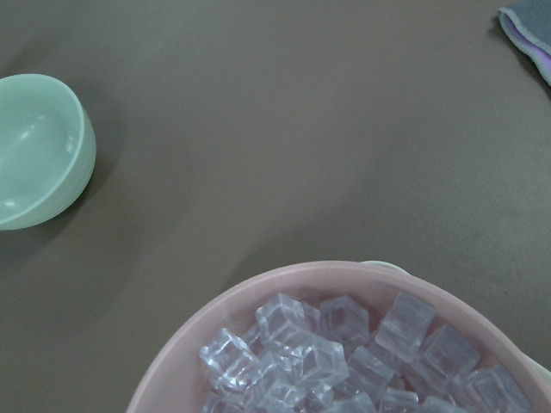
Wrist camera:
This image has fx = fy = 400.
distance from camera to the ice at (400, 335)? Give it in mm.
Its depth is about 201 millimetres.

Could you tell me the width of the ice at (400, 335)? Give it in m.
The ice at (400, 335): about 0.021 metres.

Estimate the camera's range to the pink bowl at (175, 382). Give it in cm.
About 20.5 centimetres from the camera.

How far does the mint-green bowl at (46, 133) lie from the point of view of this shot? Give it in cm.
35.9 centimetres.

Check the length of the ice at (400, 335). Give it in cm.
3.1 centimetres or so.

